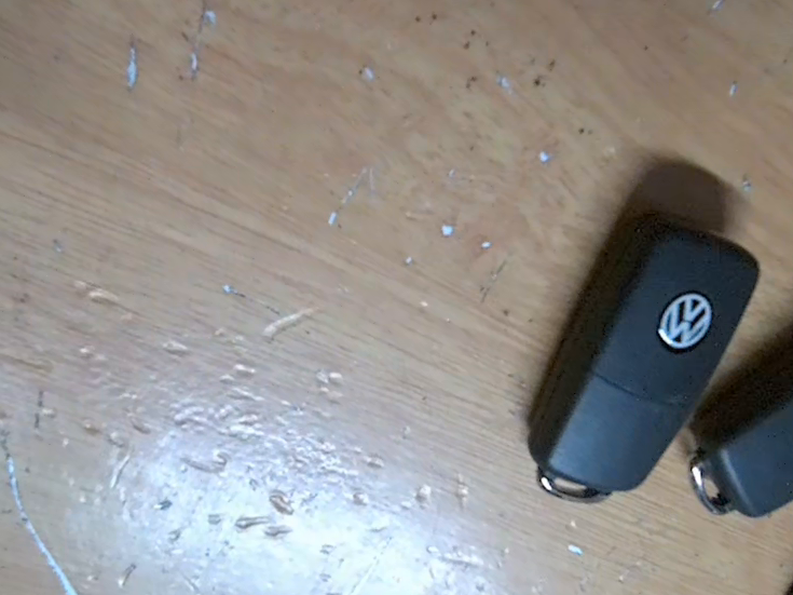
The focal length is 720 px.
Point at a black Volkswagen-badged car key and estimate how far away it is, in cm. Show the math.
Location: (655, 320)
Opposite edges: (566, 328), (698, 398)
Span in pixels = sqrt((698 - 566)^2 + (398 - 328)^2) = 149 px
Actual span: about 3.5 cm
Depth = focal length * actual span / span in pixels = 720 * 3.5 / 149 = 16.9 cm
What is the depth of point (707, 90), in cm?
16.1
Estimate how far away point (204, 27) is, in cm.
13.9
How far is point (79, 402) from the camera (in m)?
0.17
